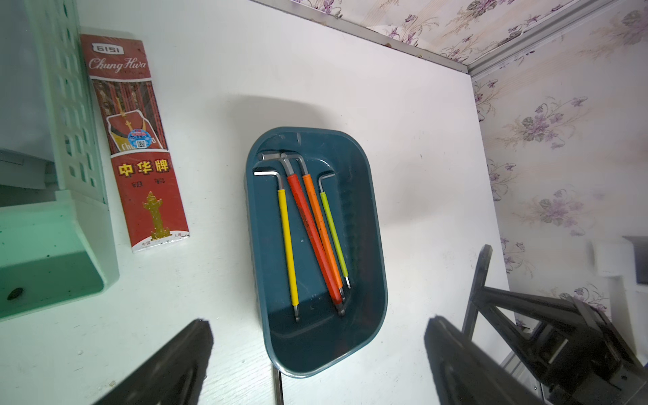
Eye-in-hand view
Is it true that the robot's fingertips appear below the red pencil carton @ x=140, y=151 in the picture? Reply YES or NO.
YES.
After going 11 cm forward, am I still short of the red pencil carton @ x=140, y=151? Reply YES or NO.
YES
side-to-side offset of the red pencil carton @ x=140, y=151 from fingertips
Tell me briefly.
Roughly 17.4 cm left for the red pencil carton @ x=140, y=151.
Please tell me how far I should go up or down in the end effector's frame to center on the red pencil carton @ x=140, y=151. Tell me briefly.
2.8 cm up.
